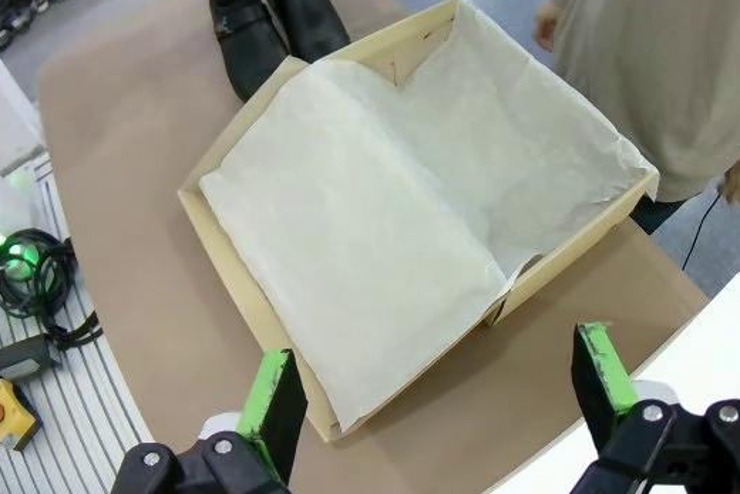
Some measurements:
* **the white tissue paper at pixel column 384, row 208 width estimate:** 39.8 cm
